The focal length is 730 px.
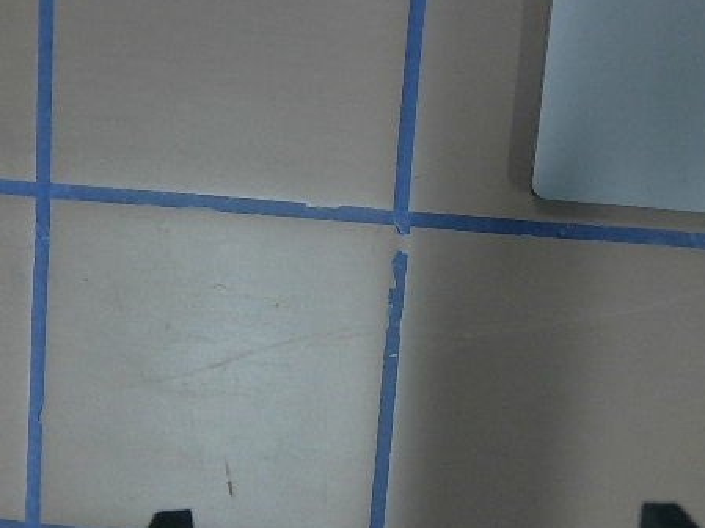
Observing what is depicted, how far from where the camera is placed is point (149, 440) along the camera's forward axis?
1.657 ft

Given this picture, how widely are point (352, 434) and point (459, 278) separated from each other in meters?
0.13

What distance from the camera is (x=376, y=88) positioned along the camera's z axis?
468mm

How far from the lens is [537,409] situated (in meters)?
0.48

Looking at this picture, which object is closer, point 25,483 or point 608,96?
point 608,96

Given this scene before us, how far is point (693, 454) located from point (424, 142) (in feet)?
0.89

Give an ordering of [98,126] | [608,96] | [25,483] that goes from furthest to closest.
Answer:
[25,483], [98,126], [608,96]

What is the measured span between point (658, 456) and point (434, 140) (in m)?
0.26

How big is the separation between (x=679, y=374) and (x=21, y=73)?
1.560ft

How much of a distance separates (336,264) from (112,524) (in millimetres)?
244

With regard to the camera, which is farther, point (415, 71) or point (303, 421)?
point (303, 421)

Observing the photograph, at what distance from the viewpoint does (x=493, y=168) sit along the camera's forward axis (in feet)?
1.54

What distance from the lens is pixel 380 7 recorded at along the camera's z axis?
0.46 meters

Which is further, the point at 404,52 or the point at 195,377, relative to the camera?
the point at 195,377

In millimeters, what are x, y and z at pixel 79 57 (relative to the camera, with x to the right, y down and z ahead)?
(-179, -135, 477)

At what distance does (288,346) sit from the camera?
491 mm

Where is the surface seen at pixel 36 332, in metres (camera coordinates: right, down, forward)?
(-0.216, 0.047, 0.501)

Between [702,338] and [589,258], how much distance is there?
0.297 ft

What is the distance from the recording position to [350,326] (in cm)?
48.7

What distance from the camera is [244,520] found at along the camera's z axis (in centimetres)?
50.7

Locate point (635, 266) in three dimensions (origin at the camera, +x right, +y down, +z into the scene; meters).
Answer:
(0.183, 0.002, 0.470)

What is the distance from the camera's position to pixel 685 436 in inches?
18.92

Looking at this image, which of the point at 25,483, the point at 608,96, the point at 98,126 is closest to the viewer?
the point at 608,96
